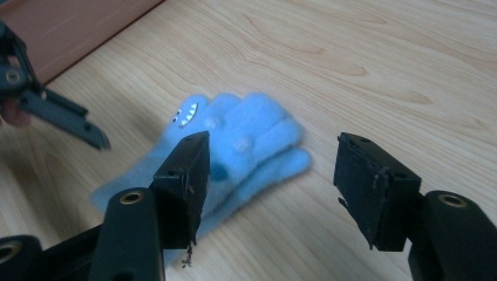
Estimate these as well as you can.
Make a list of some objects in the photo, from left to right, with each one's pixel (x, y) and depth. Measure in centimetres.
brown box: [56, 34]; 23.8 cm
blue fuzzy glove: [253, 141]; 17.1 cm

